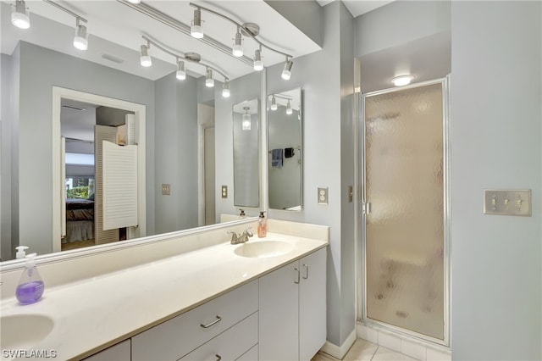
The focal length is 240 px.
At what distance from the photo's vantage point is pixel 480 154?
1.20m

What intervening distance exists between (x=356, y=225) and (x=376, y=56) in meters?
1.35

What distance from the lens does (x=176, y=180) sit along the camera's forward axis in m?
1.48

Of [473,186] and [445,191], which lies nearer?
[473,186]

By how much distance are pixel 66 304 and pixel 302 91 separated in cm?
181

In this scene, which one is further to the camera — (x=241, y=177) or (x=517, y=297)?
(x=241, y=177)

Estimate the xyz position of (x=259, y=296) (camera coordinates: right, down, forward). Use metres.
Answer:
(-0.05, 0.56, 1.17)

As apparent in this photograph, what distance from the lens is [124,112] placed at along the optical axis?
4.11 feet

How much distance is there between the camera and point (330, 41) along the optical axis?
5.68 feet

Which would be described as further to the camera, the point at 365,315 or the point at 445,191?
the point at 365,315

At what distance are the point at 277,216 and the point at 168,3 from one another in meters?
1.55

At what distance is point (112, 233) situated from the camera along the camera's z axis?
3.94 feet

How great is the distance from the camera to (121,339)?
0.69 meters

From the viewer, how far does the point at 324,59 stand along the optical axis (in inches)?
69.5

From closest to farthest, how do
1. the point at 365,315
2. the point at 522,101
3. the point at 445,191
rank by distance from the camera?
1. the point at 522,101
2. the point at 445,191
3. the point at 365,315

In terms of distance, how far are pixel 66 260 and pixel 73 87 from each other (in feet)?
2.49

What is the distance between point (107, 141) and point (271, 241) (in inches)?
46.5

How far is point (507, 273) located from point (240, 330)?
49.8 inches

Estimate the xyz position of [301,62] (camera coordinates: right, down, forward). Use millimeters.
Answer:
(233, -916, 1887)

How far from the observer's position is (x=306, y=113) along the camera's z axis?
1.87 m

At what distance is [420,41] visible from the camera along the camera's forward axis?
1.70m

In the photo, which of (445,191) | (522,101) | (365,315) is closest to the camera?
(522,101)

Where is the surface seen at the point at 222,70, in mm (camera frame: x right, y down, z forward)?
(-360, -811, 1799)
